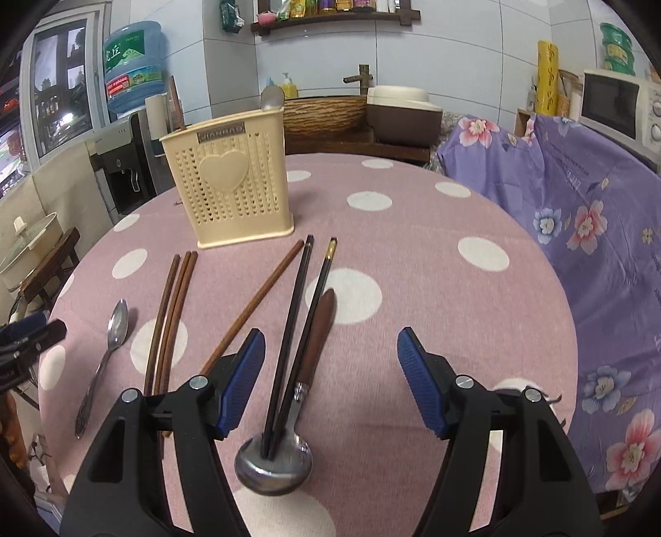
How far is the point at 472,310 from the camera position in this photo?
8.28 inches

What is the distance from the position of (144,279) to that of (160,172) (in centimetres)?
76.1

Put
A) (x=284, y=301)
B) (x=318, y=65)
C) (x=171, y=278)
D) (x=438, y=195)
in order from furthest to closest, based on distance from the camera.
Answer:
1. (x=318, y=65)
2. (x=438, y=195)
3. (x=171, y=278)
4. (x=284, y=301)

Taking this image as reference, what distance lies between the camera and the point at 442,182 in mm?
448

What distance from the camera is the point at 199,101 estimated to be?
0.75 metres

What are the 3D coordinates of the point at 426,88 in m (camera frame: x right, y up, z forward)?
(0.425, 0.800, 0.875)

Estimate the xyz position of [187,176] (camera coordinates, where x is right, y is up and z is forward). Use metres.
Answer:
(-0.162, 0.101, 0.240)

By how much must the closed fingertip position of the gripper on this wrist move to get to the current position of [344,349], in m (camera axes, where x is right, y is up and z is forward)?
(0.009, -0.027, 0.061)

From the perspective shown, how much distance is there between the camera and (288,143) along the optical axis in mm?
754

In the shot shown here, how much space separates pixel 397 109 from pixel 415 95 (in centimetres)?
7.1

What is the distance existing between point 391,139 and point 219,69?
0.76 meters

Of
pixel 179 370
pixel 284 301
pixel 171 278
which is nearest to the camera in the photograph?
pixel 179 370

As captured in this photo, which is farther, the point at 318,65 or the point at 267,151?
the point at 318,65

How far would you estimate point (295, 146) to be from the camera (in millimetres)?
753

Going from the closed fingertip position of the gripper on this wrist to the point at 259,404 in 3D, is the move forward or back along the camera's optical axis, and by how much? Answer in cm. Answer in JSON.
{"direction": "forward", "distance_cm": 2.6}

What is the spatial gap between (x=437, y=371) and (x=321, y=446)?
0.10 meters

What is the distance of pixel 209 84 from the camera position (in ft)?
2.32

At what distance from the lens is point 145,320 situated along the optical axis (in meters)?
0.21

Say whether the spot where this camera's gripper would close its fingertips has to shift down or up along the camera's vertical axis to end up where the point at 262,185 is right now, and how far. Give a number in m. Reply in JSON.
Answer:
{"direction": "up", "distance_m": 0.128}

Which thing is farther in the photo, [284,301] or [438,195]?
[438,195]

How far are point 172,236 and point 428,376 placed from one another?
15.43 inches

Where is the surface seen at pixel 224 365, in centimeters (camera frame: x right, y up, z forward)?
(-3.9, -3.7, 8.3)

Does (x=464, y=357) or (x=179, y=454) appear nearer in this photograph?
(x=179, y=454)

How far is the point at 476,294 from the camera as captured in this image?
0.23m

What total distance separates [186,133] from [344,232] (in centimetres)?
22.3

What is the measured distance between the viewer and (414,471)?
0.11 m

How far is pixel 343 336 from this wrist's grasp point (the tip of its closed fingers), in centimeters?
7.4
